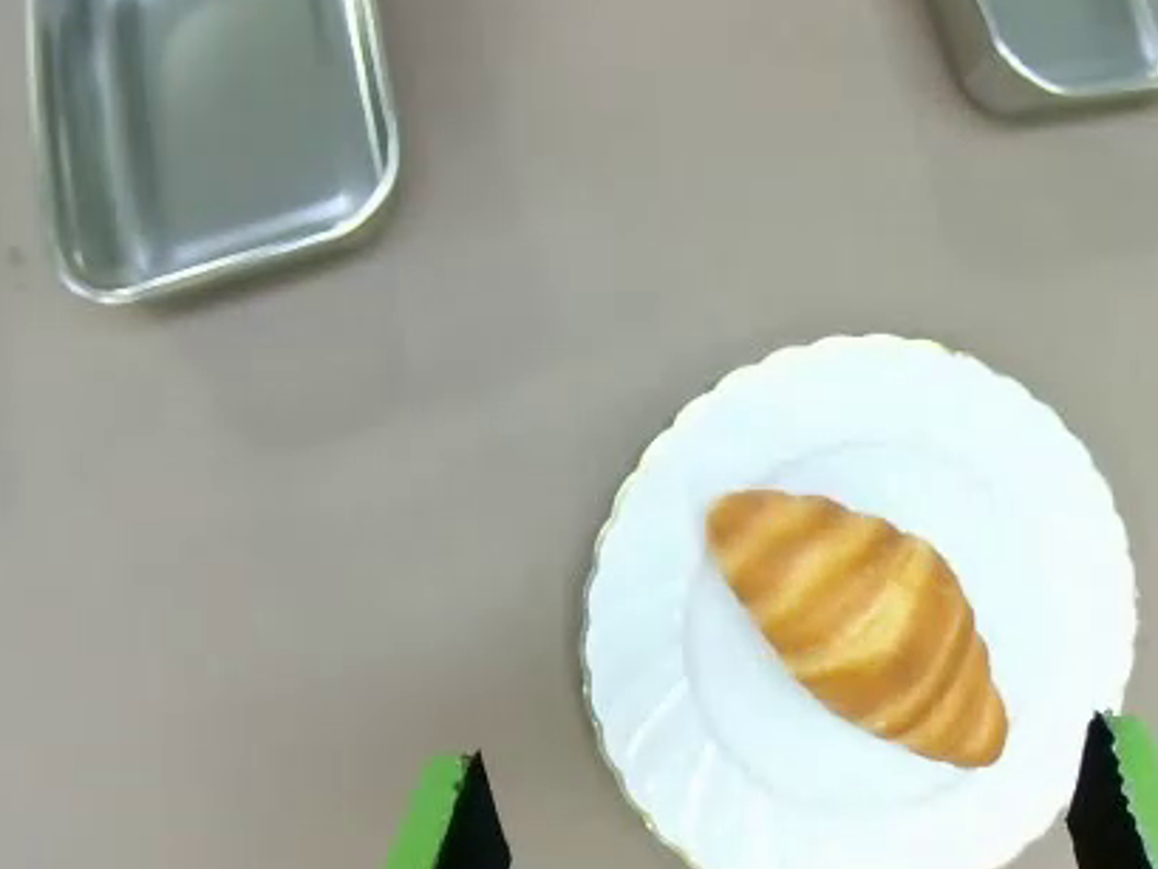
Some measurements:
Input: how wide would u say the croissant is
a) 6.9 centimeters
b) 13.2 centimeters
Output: a) 6.9 centimeters
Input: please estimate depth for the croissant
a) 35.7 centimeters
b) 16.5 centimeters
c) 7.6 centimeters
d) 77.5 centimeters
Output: a) 35.7 centimeters
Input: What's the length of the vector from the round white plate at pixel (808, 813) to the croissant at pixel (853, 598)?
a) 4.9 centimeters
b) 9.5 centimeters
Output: b) 9.5 centimeters
